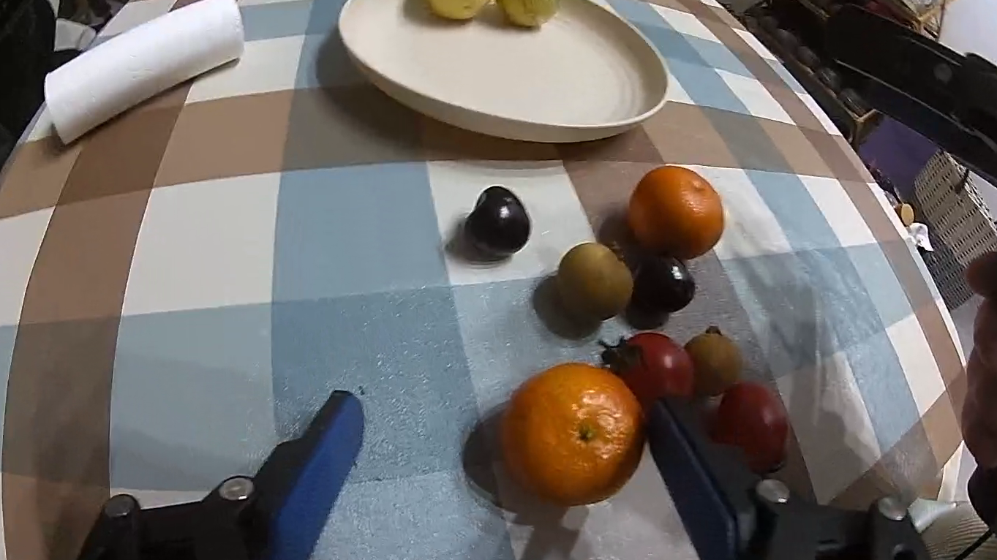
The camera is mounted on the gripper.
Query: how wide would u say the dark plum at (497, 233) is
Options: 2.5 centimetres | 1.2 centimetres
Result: 2.5 centimetres
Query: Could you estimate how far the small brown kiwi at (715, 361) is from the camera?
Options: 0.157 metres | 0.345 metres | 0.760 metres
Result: 0.157 metres
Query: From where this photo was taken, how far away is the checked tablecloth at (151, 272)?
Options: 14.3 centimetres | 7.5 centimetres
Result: 14.3 centimetres
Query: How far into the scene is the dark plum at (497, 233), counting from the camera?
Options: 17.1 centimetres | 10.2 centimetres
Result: 17.1 centimetres
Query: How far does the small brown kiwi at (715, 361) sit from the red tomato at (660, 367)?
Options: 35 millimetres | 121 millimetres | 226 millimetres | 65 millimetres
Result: 35 millimetres
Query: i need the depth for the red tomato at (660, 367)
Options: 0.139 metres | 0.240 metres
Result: 0.139 metres
